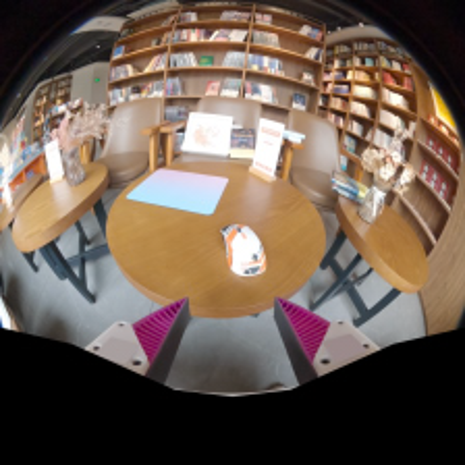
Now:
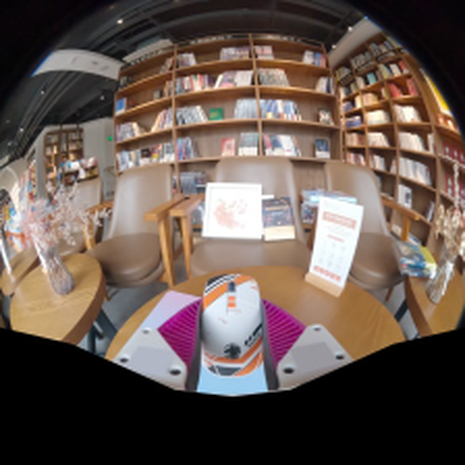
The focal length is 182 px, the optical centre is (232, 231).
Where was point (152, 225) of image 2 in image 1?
[142, 143]
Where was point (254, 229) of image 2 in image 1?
[222, 148]
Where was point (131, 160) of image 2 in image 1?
[122, 96]
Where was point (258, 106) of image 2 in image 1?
[246, 59]
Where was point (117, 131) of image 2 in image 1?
[111, 72]
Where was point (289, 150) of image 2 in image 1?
[267, 97]
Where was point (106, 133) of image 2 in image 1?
[95, 76]
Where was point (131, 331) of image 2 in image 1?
[134, 187]
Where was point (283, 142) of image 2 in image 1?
[262, 90]
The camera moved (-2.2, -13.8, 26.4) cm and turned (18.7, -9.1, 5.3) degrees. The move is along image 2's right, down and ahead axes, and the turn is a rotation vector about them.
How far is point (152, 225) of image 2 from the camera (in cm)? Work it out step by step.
Match in image 1: (142, 143)
Lens distortion: too large to triangulate
Depth ≈ 100.2 cm
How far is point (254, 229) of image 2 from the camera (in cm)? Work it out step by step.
Match in image 1: (222, 148)
Lens distortion: too large to triangulate
Depth ≈ 87.0 cm
